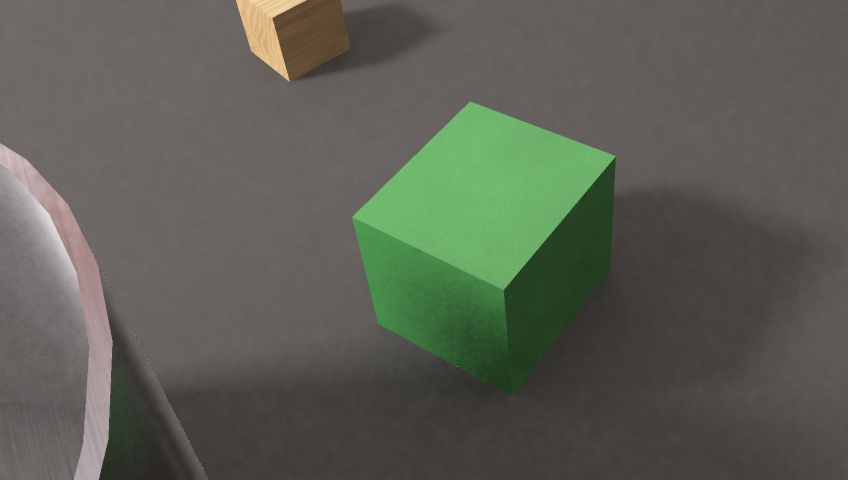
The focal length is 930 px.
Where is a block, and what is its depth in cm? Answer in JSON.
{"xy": [489, 242], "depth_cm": 19.9}
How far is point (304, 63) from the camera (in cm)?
31.2
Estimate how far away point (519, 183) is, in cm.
21.1
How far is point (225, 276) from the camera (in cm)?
25.5
